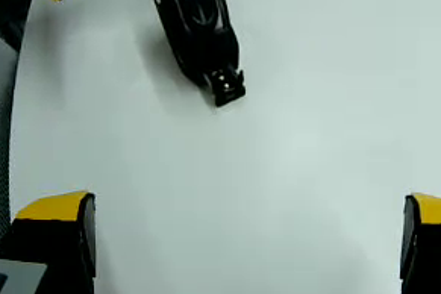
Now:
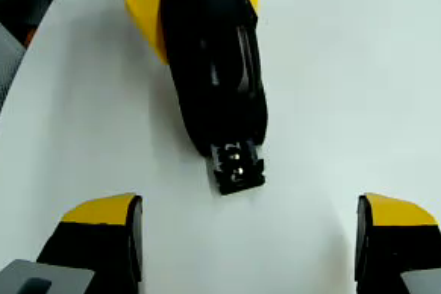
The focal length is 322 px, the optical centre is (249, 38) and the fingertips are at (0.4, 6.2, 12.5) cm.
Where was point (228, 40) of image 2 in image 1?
out of view
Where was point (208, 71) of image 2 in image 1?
[197, 12]
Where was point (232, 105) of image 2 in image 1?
[216, 38]
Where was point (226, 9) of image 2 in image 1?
out of view
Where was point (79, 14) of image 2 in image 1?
[59, 9]
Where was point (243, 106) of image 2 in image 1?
[221, 40]
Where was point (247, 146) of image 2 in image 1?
[228, 69]
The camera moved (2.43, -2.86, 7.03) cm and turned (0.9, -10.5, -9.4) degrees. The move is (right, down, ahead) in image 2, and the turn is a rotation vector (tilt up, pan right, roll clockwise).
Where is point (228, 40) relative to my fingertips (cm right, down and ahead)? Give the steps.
In image 1: out of view, so can't triangulate
Estimated depth ≈ 14.7 cm
Right of the camera = (x - centre x) · depth / focal length = (228 - 249) · 14.7 / 322 = -1.0 cm
Down from the camera = (y - centre y) · depth / focal length = (40 - 38) · 14.7 / 322 = 0.1 cm
From the fingertips = (right, down, depth) - fingertips = (-1.0, 0.1, 14.7) - (0.4, 6.2, 12.5) = (-1.4, -6.1, 2.2) cm
Would closing now pinch that exact spot? no
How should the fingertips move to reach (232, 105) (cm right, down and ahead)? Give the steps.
In image 1: (216, 38)
Lens distortion: small
Without the rotation = (216, 38) rotated by (-0.9, 10.5, 9.4) degrees = (275, 43)
Shift in y = 43 - 105 = -62 px
Pixels from centre = 43 - 38 = 5 px
Depth = (focal length · move down - pixels from centre · move ahead) / shift = (322 · (-2.86) - 5 · 7.03) / (-62) = (-920.92 - 35.15) / (-62) = -956.07 / (-62) = 15.4 cm
Right of the camera = (x - centre x) · depth / focal length = (232 - 249) · 15.4 / 322 = -0.8 cm
Down from the camera = (y - centre y) · depth / focal length = (105 - 38) · 15.4 / 322 = 3.2 cm
From the fingertips = (right, down, depth) - fingertips = (-0.8, 3.2, 15.4) - (0.4, 6.2, 12.5) = (-1.2, -3.0, 2.9) cm
Would closing now pinch that exact spot? no
